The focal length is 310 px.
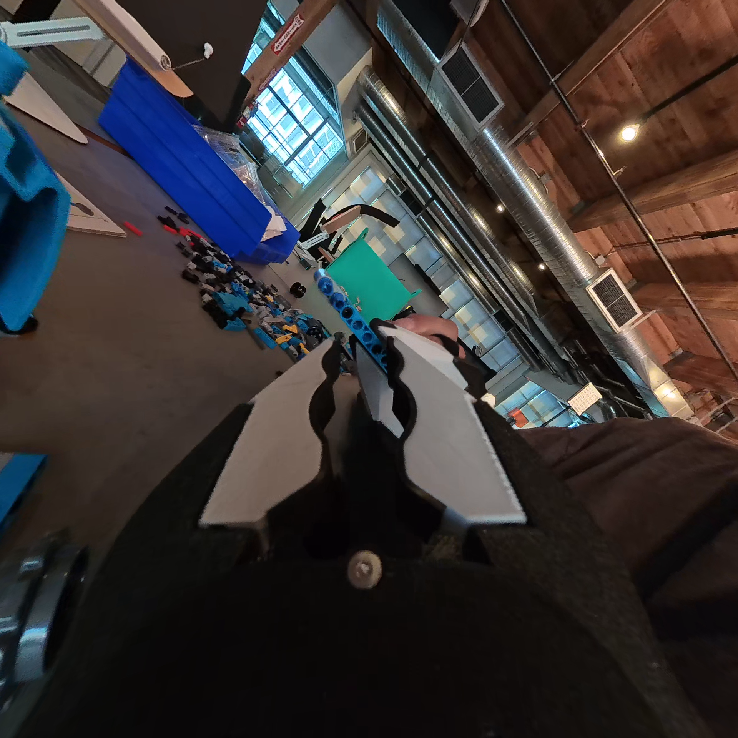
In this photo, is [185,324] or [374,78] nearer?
[185,324]

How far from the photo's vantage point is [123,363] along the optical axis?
0.193 m

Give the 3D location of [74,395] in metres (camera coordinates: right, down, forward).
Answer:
(-0.147, 0.013, 0.155)

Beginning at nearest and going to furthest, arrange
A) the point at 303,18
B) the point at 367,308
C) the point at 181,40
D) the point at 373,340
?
the point at 373,340
the point at 181,40
the point at 367,308
the point at 303,18

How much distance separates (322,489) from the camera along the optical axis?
0.071 meters

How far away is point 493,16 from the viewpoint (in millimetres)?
2850

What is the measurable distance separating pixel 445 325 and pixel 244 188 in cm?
40.6

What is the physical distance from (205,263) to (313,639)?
44.4cm

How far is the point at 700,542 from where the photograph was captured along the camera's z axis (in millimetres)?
245

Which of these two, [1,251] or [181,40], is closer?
[1,251]

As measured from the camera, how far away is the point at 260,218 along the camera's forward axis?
48.8 centimetres

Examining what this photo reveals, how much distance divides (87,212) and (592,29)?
3782mm

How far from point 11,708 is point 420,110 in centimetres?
616.7

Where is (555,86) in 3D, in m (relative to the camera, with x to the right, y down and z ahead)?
(1.418, -2.152, 2.357)

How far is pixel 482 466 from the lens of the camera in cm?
7.4

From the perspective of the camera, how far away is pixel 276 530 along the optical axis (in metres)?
0.063

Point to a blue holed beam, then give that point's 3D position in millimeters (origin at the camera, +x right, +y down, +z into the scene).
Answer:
(346,313), at (-11, -26, 148)

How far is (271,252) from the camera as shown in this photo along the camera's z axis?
57.4 cm
